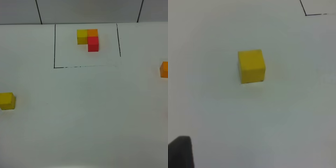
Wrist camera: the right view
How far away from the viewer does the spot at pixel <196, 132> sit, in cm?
Estimated at 36.8cm.
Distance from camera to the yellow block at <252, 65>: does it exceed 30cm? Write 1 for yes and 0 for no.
1
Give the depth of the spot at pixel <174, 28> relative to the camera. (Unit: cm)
48.1cm or so.
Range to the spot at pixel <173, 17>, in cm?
Its depth is about 49.7cm.
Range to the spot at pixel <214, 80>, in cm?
It's roughly 41.7cm from the lens.
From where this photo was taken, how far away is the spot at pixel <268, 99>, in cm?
Roughly 40.0cm from the viewpoint.
